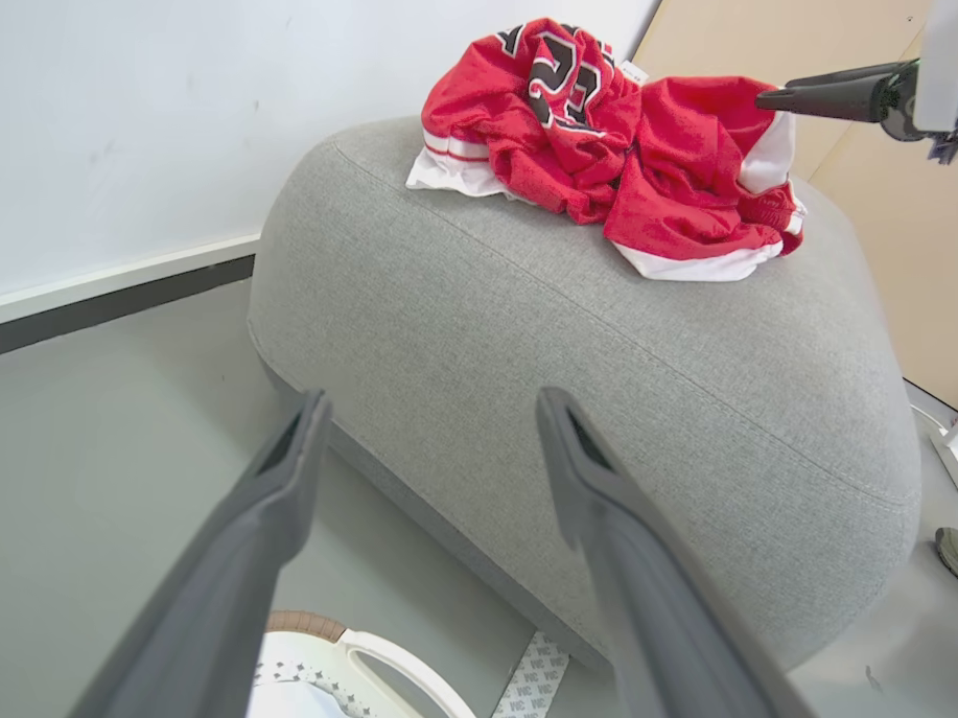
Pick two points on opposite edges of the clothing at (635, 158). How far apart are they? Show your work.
Actual size ≈ 30.2 cm
Endpoints: (429, 97), (803, 209)
Size in pixels = √((803 - 429)² + (209 - 97)²) = 390 px
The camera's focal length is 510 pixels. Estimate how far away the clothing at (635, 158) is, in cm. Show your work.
Distance = focal length × actual size / size in pixels = 510 × 30.2 / 390 = 39.5 cm
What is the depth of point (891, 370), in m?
0.390
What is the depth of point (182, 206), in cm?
62.5
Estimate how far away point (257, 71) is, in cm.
59.1
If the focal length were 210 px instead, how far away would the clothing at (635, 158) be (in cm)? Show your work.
Distance = focal length × actual size / size in pixels = 210 × 30.2 / 390 = 16.3 cm
